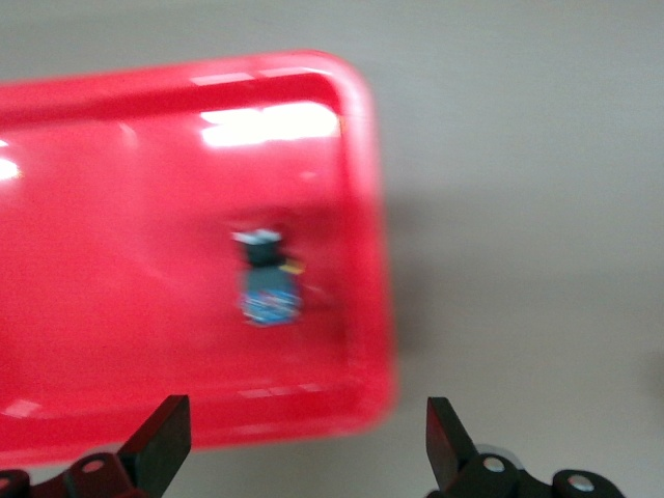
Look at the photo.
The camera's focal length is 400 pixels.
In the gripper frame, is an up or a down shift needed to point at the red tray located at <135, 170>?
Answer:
Up
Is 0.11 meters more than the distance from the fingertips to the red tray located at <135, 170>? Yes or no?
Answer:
No
